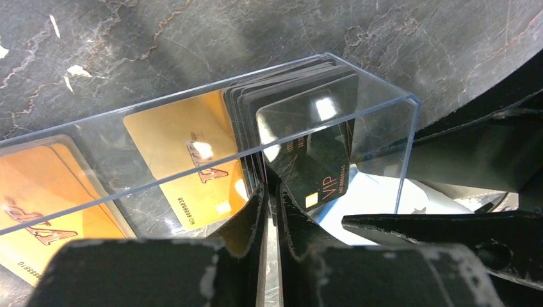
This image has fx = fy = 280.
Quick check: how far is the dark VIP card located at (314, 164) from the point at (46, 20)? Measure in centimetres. Somewhere around 12.9 centimetres.
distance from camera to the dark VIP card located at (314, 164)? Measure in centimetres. It's about 15.2 centimetres away.
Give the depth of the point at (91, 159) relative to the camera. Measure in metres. Estimated at 0.135 metres.
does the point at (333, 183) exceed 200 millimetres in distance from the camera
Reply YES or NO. NO
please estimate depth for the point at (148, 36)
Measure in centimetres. The point at (148, 36) sits about 11.5 centimetres away.
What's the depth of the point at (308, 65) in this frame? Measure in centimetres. 13.9 centimetres from the camera.
